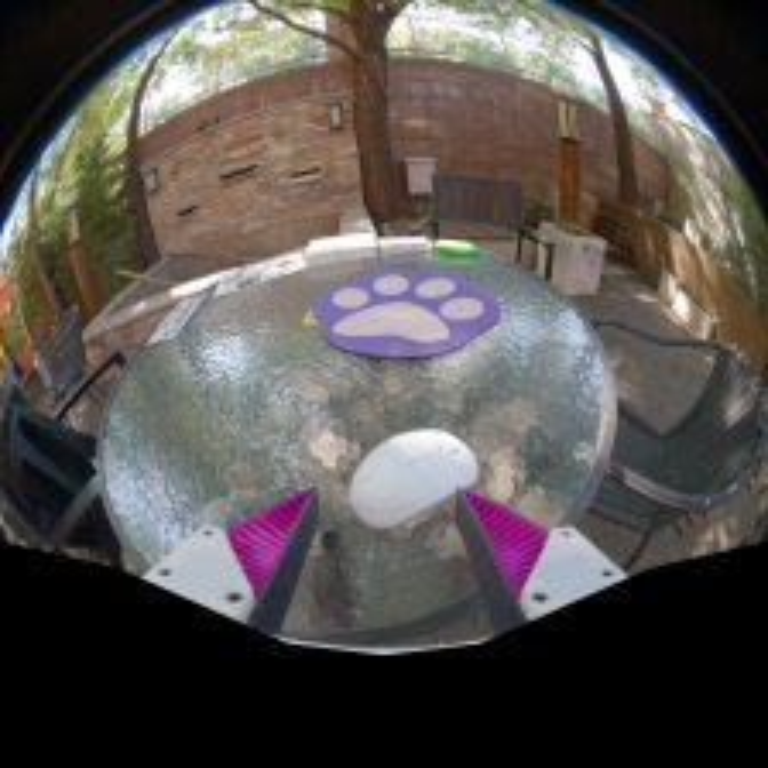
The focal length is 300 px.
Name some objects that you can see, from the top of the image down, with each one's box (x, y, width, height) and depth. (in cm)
white box: [405, 158, 30, 37]; 264.2 cm
black patio chair: [408, 175, 147, 106]; 128.4 cm
white planter box: [535, 223, 72, 72]; 181.2 cm
white box: [305, 233, 72, 34]; 57.9 cm
purple paw mat: [312, 267, 189, 90]; 41.2 cm

